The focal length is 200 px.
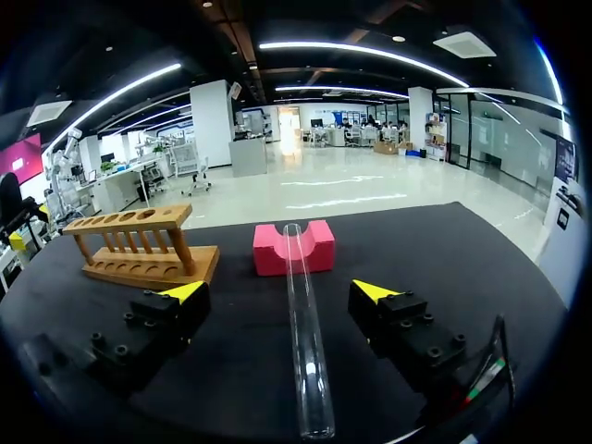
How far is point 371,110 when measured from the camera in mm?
5301

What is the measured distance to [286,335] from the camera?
13.1 centimetres

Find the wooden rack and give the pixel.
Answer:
(140, 241)

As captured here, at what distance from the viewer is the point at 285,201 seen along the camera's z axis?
2.520m

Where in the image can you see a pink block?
(326, 251)

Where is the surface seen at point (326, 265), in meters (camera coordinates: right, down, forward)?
(0.044, 0.051, 0.194)

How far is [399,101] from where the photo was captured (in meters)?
4.929

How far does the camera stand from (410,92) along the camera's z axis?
14.006 ft

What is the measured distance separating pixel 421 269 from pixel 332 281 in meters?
0.107

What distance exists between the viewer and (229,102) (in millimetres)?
4331

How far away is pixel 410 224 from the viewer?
26.5 centimetres

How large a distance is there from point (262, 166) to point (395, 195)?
8.153 ft

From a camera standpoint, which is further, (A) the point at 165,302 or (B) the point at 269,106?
(B) the point at 269,106

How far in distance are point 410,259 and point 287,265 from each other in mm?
147

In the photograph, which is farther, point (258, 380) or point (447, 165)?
point (447, 165)

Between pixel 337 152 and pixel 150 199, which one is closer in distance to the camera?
pixel 150 199

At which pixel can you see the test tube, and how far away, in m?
[307,362], 0.105 m

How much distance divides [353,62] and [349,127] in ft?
7.624

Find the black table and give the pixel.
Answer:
(462, 251)

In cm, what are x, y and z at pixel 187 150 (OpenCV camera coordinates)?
(-161.2, -108.2, 284.5)

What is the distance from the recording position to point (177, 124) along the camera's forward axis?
4.977 m
